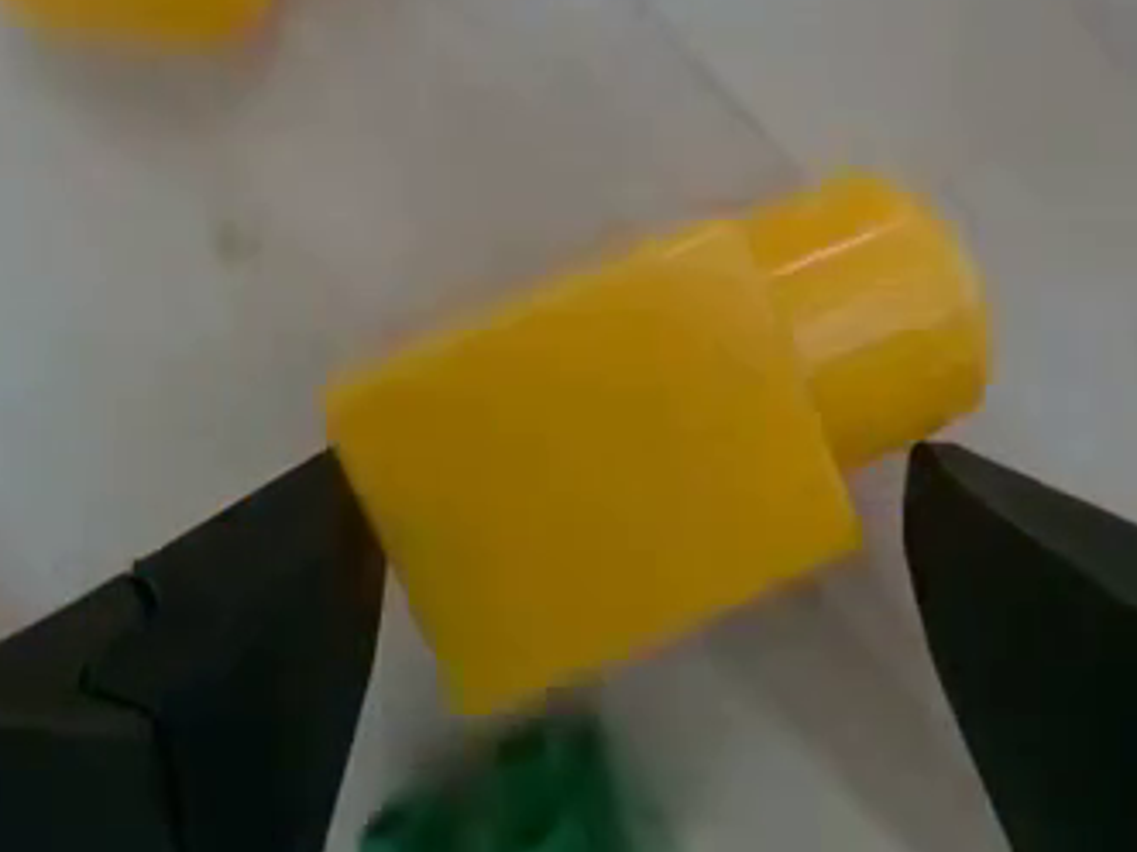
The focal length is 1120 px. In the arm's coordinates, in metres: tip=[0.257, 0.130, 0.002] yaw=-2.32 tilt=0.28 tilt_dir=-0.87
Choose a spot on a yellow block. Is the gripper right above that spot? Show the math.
Yellow block: at (616, 458)
Going straight down, the gripper lands at: (654, 483)
Error right in the picture ≈ -0.005 m
Error up in the picture ≈ 0.006 m
Picture right, in the arm's axes = (cos(yaw), sin(yaw)) = (cos(-2.32), sin(-2.32)) = (-0.681, -0.732)
Picture up, in the arm's axes = (-sin(yaw), cos(yaw)) = (0.732, -0.681)
Move = error right · picture right + error up · picture up = -0.005 · (-0.681, -0.732) + 0.006 · (0.732, -0.681) = (0.008, 0.000) m
Target = tip + move = (0.257, 0.130) + (0.008, 0.000) = (0.265, 0.130) m
Length of the move = √(0.008² + 0.000²) = 0.008 m
Lined up (within 0.02 m)? 0.008 < 0.02, so yes
